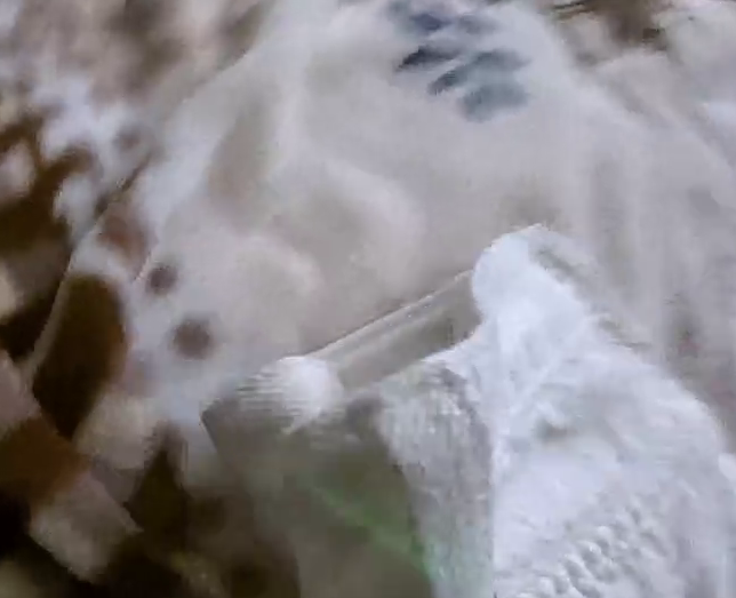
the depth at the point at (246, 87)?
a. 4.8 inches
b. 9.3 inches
b.
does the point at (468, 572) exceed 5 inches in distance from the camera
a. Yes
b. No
b.
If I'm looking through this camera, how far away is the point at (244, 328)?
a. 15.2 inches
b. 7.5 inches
b.
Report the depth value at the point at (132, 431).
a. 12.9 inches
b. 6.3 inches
b.
